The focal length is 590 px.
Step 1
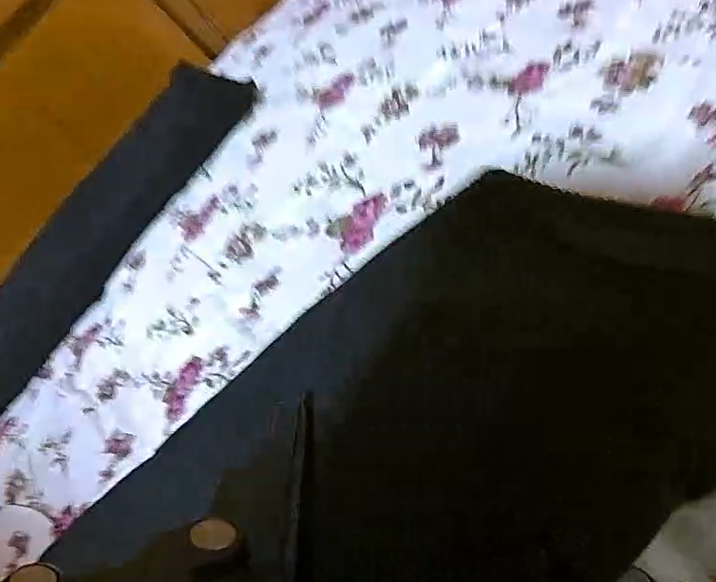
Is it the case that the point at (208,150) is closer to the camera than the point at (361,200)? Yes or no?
No
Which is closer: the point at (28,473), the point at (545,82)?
Closer: the point at (545,82)
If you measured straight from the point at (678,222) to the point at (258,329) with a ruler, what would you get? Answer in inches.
6.6 in or so.
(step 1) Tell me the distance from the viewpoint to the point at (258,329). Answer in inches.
It's roughly 9.6 in from the lens.
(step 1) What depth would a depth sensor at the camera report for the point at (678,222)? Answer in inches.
Estimated at 5.5 in.
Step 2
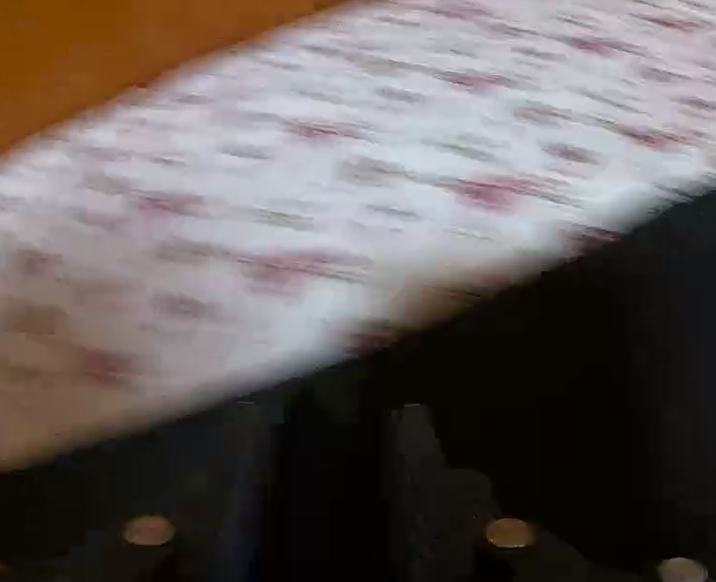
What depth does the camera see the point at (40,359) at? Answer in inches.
Its depth is about 10.2 in.
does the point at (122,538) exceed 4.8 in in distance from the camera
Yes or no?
No
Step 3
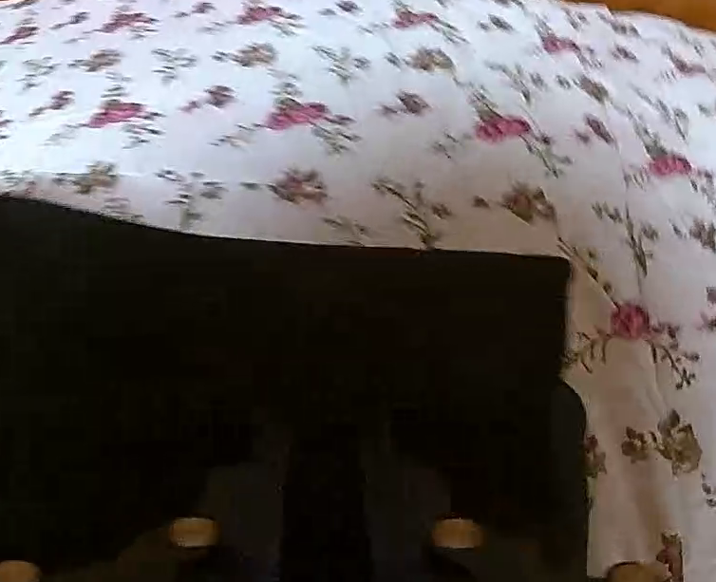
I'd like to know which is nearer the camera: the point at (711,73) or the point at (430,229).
The point at (430,229) is closer.
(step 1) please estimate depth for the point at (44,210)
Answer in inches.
Roughly 18.9 in.
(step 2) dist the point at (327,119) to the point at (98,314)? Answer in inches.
Close to 7.1 in.
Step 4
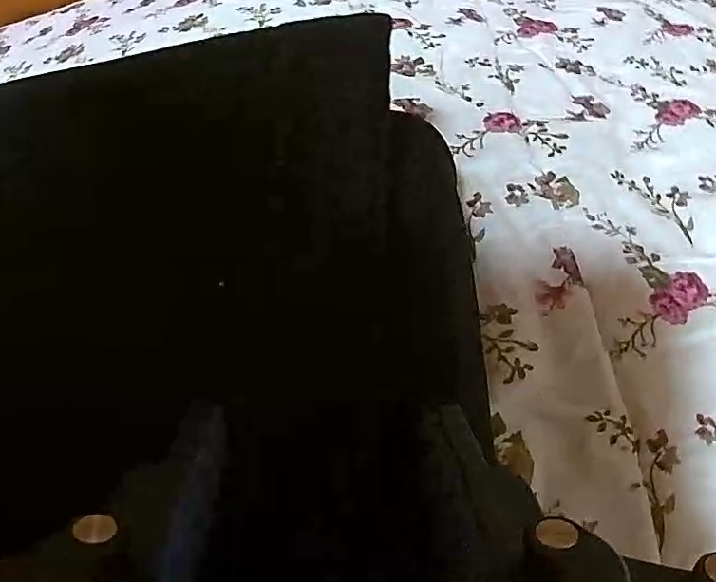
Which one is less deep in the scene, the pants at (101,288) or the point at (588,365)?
The pants at (101,288) is nearer the lens.
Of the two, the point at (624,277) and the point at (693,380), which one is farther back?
the point at (624,277)
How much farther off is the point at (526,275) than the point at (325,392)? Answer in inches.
Just about 2.8 in.
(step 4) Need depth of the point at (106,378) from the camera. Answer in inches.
Depth: 5.3 in.
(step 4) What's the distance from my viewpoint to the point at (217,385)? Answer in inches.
Roughly 5.1 in.
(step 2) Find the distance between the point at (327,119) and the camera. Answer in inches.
Its depth is about 13.9 in.
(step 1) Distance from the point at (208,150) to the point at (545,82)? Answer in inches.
Looks like 8.5 in.
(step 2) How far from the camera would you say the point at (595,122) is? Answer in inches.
Roughly 12.0 in from the viewpoint.
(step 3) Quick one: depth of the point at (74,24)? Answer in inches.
Close to 14.3 in.
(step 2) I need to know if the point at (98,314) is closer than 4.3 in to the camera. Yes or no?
No
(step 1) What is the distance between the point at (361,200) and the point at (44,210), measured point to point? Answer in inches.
That's roughly 14.4 in.
